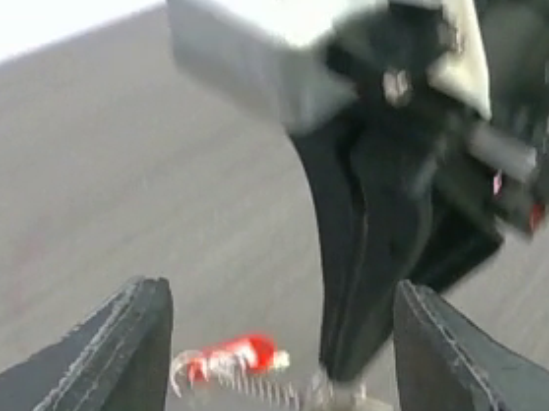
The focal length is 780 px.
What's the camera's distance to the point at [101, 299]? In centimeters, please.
Somewhere near 43.9 centimeters.

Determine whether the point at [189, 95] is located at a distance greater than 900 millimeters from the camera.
No.

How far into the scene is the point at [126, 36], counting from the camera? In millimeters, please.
Looks like 728 millimeters.

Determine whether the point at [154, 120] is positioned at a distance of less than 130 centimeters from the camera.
Yes.

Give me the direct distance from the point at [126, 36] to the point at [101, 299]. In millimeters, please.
They're about 360 millimeters apart.

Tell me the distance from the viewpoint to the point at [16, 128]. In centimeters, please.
Somewhere near 59.1 centimeters.

